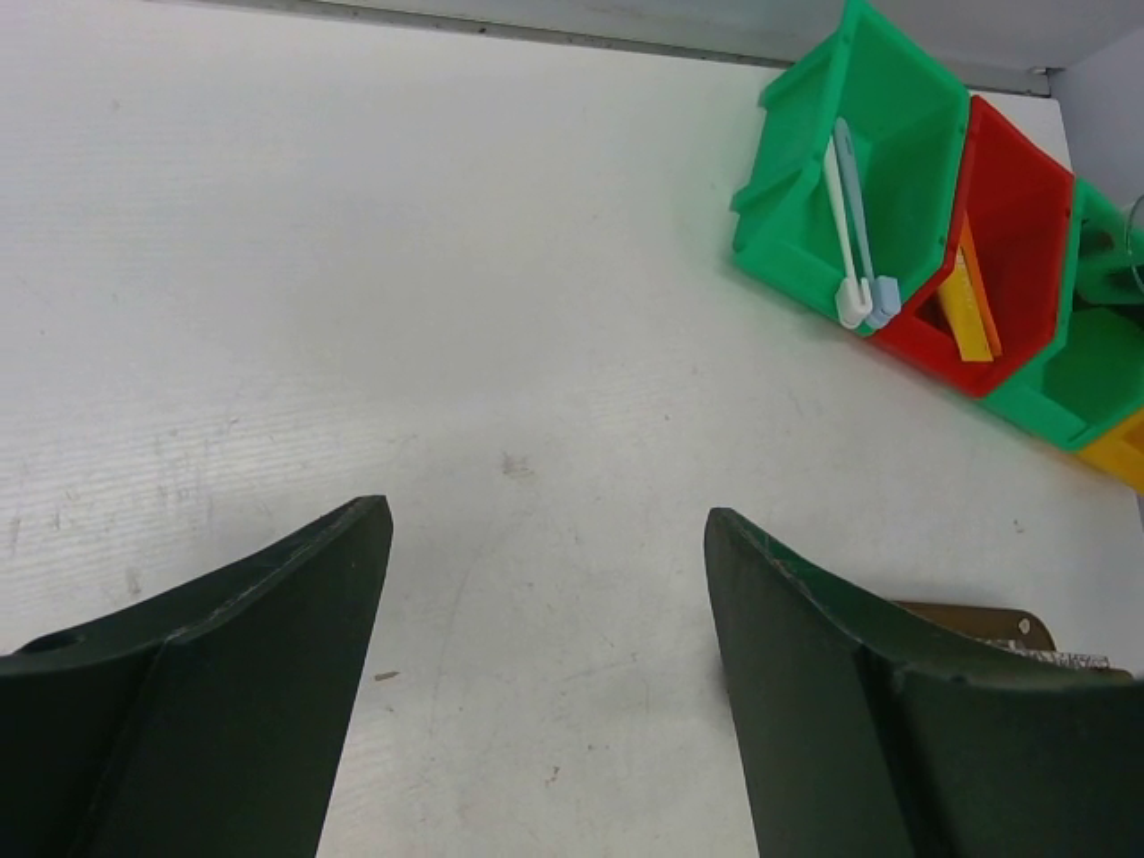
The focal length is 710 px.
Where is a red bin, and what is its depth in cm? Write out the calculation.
Location: (1014, 192)
Edges: (944, 380), (1040, 151)
Apparent size = sqrt((1040 - 944)^2 + (380 - 151)^2) = 248 px
Actual size: about 18.3 cm
Depth = focal length * actual size / apparent size = 710 * 18.3 / 248 = 52.4 cm
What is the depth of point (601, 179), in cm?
44.2
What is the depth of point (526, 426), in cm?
40.5
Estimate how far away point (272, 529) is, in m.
0.343
